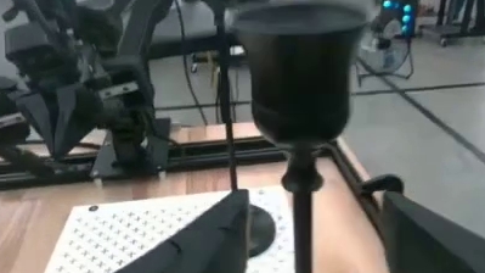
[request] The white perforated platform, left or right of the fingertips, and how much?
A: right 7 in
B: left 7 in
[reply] B
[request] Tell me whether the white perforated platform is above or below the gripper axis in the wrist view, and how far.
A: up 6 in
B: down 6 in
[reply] B
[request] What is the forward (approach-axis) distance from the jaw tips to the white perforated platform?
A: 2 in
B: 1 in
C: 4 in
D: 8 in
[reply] D
